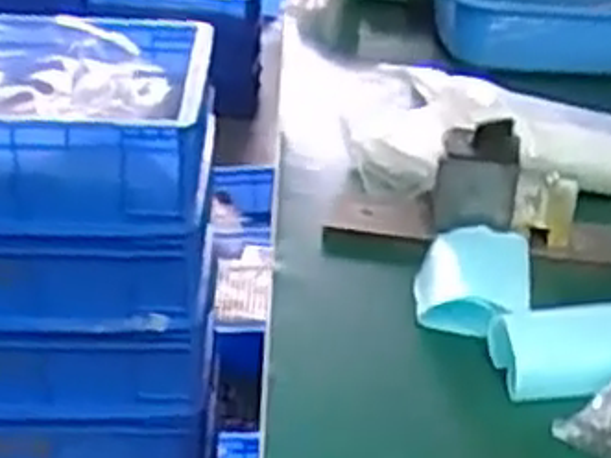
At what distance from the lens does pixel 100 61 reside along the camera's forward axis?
3.761 ft

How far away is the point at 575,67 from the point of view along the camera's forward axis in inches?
44.78

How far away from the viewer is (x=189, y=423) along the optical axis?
3.879 ft

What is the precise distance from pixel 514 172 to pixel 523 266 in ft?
0.205

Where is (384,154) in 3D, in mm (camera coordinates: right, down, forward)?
(60, -56, 870)

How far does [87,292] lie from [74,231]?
66 millimetres

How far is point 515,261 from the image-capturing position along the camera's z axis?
2.470ft

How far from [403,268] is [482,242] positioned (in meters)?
0.055

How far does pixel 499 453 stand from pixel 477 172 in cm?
20.9

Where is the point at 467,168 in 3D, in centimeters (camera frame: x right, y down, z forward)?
(10.7, -4.0, 75.9)

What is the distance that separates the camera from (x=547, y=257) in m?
0.769

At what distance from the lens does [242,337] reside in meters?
1.874

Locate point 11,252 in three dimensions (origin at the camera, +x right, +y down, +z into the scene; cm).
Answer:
(-26.5, 2.2, 108.2)

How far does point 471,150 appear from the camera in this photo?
2.508ft

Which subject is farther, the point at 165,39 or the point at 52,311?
the point at 165,39

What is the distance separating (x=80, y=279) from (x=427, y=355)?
493mm

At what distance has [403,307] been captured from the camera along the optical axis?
72.3 cm

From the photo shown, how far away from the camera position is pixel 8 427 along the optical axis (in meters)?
1.175

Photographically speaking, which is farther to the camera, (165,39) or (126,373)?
(165,39)

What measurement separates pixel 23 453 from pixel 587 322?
71.7 centimetres
